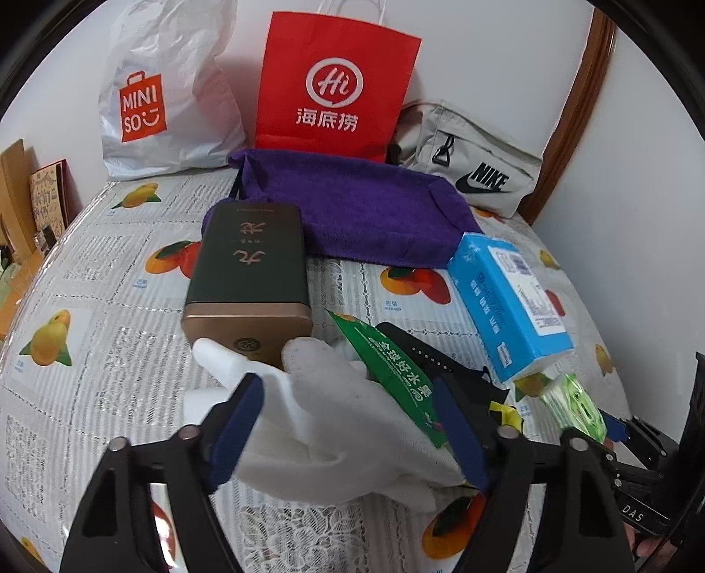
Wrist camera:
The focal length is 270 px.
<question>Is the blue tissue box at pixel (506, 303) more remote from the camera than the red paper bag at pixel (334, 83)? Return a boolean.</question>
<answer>False</answer>
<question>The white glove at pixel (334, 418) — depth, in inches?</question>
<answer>4.3 in or so.</answer>
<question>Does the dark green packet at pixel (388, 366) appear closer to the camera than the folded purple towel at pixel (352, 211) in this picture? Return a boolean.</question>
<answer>True</answer>
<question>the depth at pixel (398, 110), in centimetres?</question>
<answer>I'd say 34.6 cm.</answer>
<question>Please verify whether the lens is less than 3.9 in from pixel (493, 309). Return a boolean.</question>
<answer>False</answer>
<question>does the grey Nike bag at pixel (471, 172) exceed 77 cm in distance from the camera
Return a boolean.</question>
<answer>False</answer>
